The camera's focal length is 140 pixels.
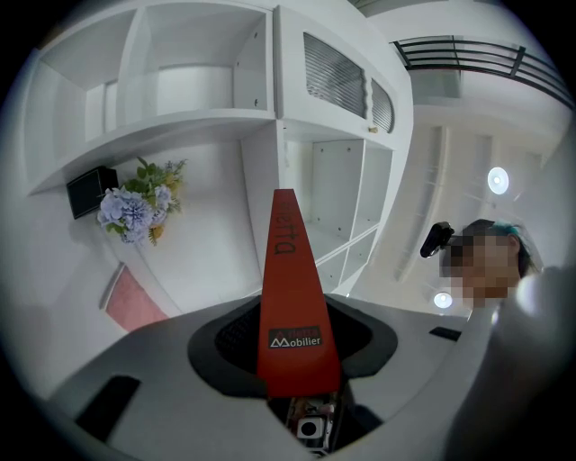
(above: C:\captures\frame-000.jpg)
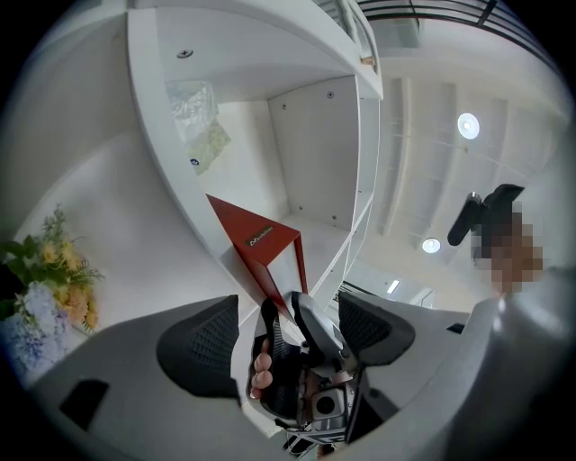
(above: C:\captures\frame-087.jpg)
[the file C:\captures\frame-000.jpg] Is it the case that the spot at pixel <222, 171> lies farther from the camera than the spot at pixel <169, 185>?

Yes

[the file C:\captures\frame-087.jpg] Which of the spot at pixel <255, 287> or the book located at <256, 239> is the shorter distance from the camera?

The book located at <256, 239> is the nearer one.

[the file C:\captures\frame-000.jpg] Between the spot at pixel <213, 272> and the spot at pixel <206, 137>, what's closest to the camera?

The spot at pixel <206, 137> is closer to the camera.

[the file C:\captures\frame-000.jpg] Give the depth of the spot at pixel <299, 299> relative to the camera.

Depth: 8.1 cm.

